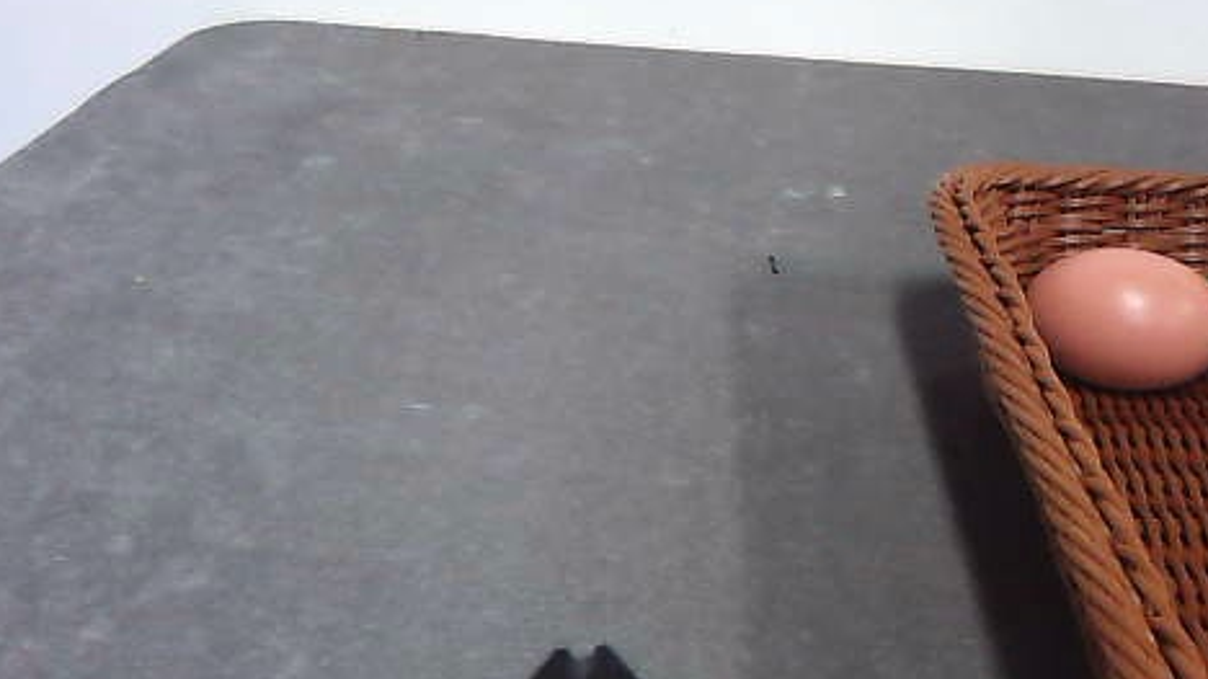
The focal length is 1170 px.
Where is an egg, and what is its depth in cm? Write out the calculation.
Pixel: (1124, 318)
Opposite edges: (1129, 249), (1129, 388)
Size in the image = 388 - 249 = 139 px
Real size ≈ 4.4 cm
Distance from the camera = focal length × real size / size in the image = 1170 × 4.4 / 139 = 37.0 cm
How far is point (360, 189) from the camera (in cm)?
52.1
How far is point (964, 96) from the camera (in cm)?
66.0
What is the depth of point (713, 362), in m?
0.409
